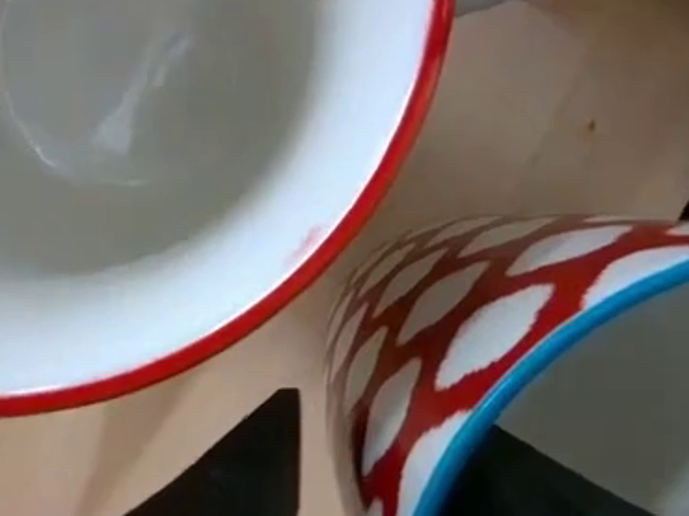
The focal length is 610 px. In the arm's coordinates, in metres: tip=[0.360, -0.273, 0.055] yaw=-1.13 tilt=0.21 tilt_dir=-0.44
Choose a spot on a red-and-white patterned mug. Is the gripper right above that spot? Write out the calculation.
Red-and-white patterned mug: pixel (483, 336)
Where the gripper would land: (313, 335)
Error right in the image ≈ 0.007 m
Error up in the image ≈ 0.023 m
Image right, in the arm's axes = (cos(yaw), sin(yaw)) = (cos(-1.13), sin(-1.13)) = (0.427, -0.904)
Image up, in the arm's axes = (-sin(yaw), cos(yaw)) = (0.904, 0.427)
Move = error right × image right + error up × image up = 0.007 × (0.427, -0.904) + 0.023 × (0.904, 0.427) = (0.024, 0.003) m
Goal = tip + move = (0.360, -0.273) + (0.024, 0.003) = (0.384, -0.270) m
Distance to move = √(0.024² + 0.003²) = 0.024 m
Lined up (within 0.02 m)? 0.024 ≥ 0.02, so no
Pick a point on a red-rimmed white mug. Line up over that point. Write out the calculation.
Red-rimmed white mug: pixel (53, 164)
Where the gripper would land: (313, 335)
Error right in the image ≈ -0.065 m
Error up in the image ≈ 0.046 m
Image right, in the arm's axes = (cos(yaw), sin(yaw)) = (cos(-1.13), sin(-1.13)) = (0.427, -0.904)
Image up, in the arm's axes = (-sin(yaw), cos(yaw)) = (0.904, 0.427)
Move = error right × image right + error up × image up = -0.065 × (0.427, -0.904) + 0.046 × (0.904, 0.427) = (0.014, 0.078) m
Goal = tip + move = (0.360, -0.273) + (0.014, 0.078) = (0.374, -0.195) m
Distance to move = √(0.014² + 0.078²) = 0.079 m
Already lined up (within 0.02 m)? 0.079 ≥ 0.02, so no
